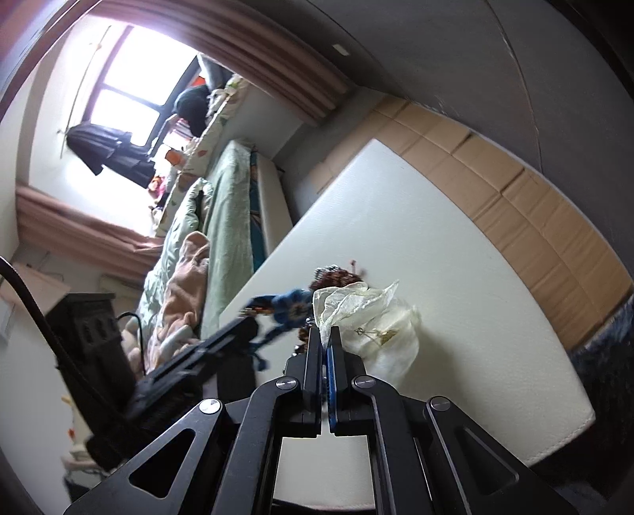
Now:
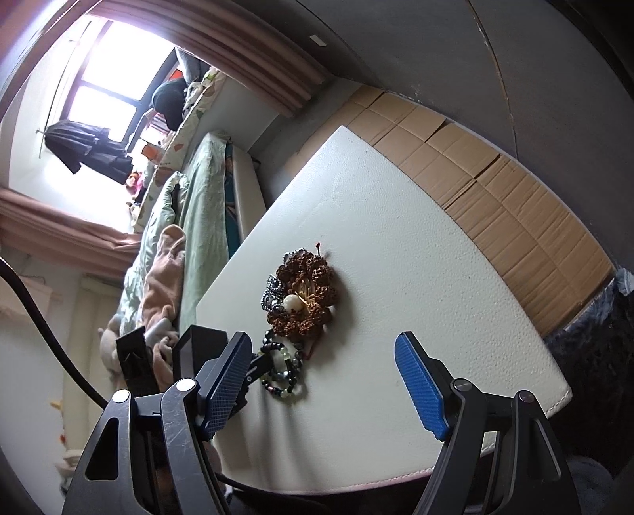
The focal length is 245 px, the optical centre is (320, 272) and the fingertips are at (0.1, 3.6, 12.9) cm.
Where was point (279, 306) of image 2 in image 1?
[312, 323]
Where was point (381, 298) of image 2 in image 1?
[415, 317]
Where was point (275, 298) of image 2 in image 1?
[308, 314]
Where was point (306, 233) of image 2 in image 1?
[339, 249]
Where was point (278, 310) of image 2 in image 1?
[311, 328]
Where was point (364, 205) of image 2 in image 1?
[400, 221]
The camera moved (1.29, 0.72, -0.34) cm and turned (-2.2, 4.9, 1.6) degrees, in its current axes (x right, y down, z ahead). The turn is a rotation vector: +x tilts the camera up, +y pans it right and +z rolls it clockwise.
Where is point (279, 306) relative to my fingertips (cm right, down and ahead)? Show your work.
Same point in image 1: (312, 323)
Lens distortion: too large to triangulate
Depth by eye ≈ 23.6 cm
Right of the camera = (x - centre x) * depth / focal length = (279 - 320) * 23.6 / 245 = -3.9 cm
Down from the camera = (y - centre y) * depth / focal length = (306 - 272) * 23.6 / 245 = 3.3 cm
Offset = (right, down, depth) - fingertips = (-3.9, 3.3, 23.6) - (0.1, 3.6, 12.9) = (-4.0, -0.3, 10.7) cm
Is that point where the fingertips would close? no
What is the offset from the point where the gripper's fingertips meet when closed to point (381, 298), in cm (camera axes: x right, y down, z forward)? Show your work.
Same point in image 1: (415, 317)
Lens distortion: too large to triangulate
Depth by eye ≈ 18.3 cm
Right of the camera = (x - centre x) * depth / focal length = (381 - 320) * 18.3 / 245 = 4.6 cm
Down from the camera = (y - centre y) * depth / focal length = (298 - 272) * 18.3 / 245 = 1.9 cm
Offset = (right, down, depth) - fingertips = (4.6, 1.9, 18.3) - (0.1, 3.6, 12.9) = (4.5, -1.7, 5.4) cm
Is that point where the fingertips would close? no
